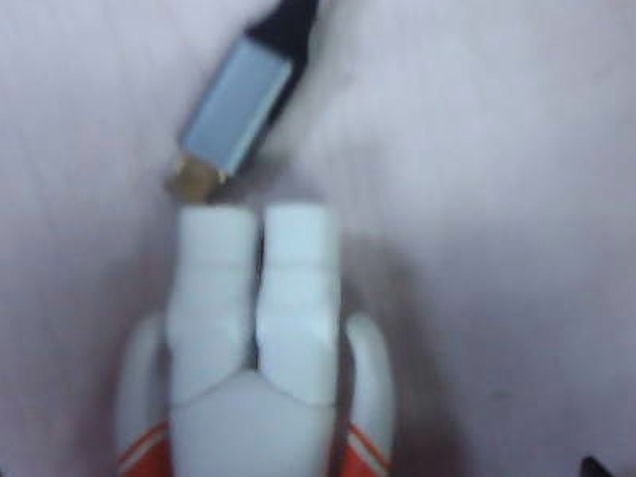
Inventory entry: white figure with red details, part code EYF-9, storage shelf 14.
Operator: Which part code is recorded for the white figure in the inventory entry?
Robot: The recorded part code is EYF-9.
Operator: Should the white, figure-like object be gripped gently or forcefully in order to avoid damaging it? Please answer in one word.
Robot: Gently
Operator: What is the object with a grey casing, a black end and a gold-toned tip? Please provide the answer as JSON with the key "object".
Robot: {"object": "cable connector"}
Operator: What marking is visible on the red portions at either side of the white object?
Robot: A pale stripe runs across each red portion.
